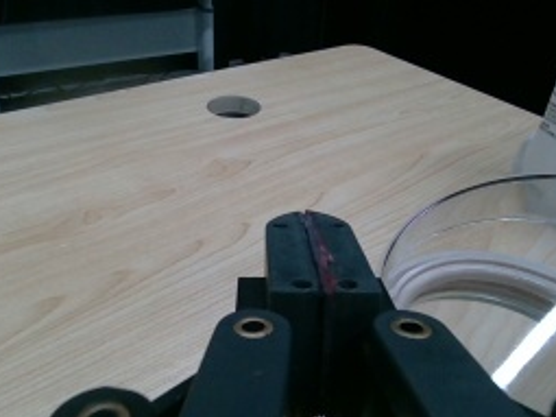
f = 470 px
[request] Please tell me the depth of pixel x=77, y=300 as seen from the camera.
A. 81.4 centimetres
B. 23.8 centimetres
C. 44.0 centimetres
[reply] B. 23.8 centimetres
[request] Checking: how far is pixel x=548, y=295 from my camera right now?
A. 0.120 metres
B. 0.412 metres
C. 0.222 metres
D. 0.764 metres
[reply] A. 0.120 metres
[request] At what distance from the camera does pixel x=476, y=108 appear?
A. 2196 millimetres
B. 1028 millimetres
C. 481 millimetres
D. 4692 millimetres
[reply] C. 481 millimetres
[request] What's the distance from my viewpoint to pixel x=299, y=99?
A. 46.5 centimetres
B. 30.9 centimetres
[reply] A. 46.5 centimetres
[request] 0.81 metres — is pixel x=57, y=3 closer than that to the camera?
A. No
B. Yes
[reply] A. No
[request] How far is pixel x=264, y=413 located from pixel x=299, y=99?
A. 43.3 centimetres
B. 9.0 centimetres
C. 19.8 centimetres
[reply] A. 43.3 centimetres
